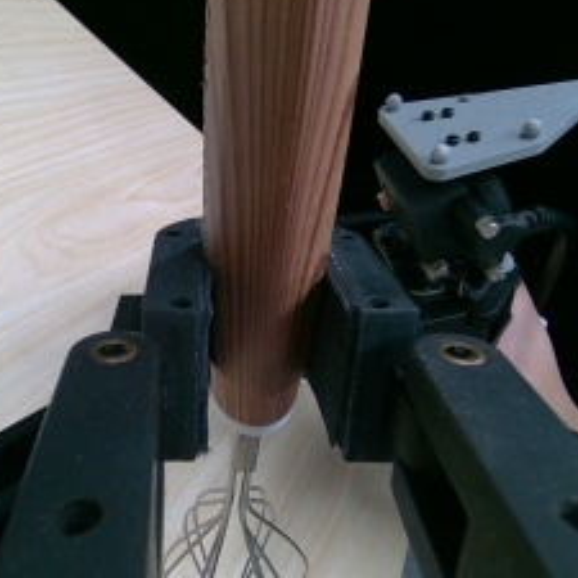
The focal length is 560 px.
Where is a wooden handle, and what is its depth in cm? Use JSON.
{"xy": [289, 6], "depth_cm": 6.6}
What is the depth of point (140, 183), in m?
0.39
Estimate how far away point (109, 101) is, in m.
0.44
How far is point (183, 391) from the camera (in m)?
0.08
